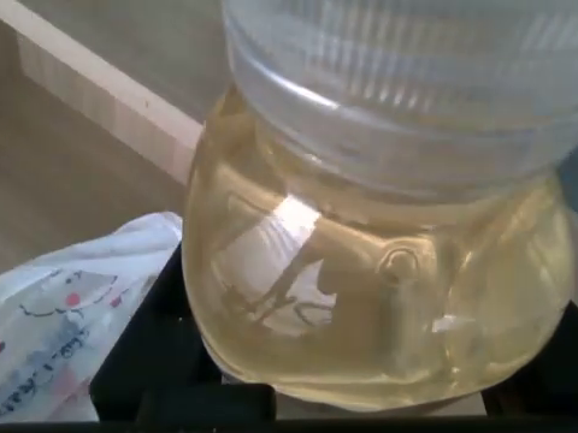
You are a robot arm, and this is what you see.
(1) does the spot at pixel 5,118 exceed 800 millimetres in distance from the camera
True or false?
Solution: False
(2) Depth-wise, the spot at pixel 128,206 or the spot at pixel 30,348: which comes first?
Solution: The spot at pixel 30,348
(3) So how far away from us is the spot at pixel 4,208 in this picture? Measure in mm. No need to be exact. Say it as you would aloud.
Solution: Four hundred thirty-five millimetres
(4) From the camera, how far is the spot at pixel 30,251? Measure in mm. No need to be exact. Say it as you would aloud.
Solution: Four hundred fourteen millimetres
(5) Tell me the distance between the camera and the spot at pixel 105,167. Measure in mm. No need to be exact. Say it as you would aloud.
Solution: Five hundred nine millimetres
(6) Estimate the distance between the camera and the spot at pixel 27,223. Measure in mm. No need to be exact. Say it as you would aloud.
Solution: Four hundred thirty-three millimetres
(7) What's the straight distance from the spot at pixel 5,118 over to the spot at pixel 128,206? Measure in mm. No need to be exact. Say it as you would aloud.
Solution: One hundred ninety-nine millimetres
